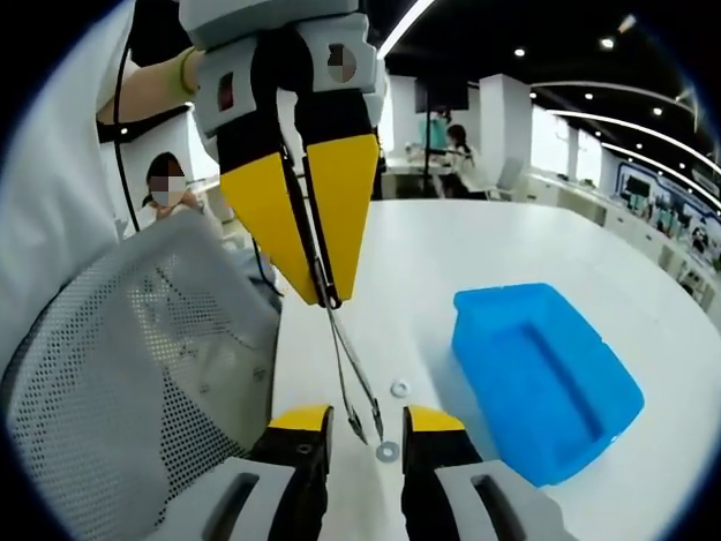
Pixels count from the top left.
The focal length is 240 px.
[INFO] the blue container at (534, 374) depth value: 162 millimetres
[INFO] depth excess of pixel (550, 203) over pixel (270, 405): 2069 millimetres
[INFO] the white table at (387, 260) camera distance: 368 millimetres
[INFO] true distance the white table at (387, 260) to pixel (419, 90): 1959 millimetres
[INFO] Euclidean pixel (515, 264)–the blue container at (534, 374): 232 millimetres
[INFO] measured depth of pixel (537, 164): 3789 millimetres
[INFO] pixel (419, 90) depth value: 1569 millimetres
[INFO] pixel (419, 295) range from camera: 283 millimetres
